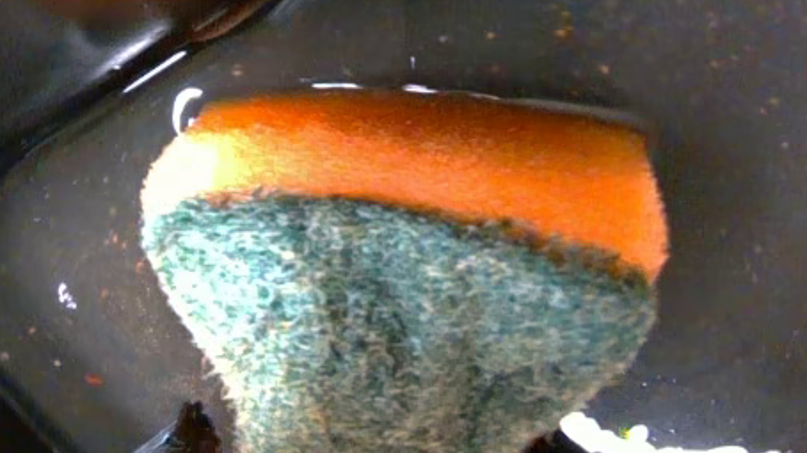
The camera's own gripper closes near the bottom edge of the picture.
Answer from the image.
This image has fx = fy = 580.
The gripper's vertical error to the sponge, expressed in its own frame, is 0.04 m up.
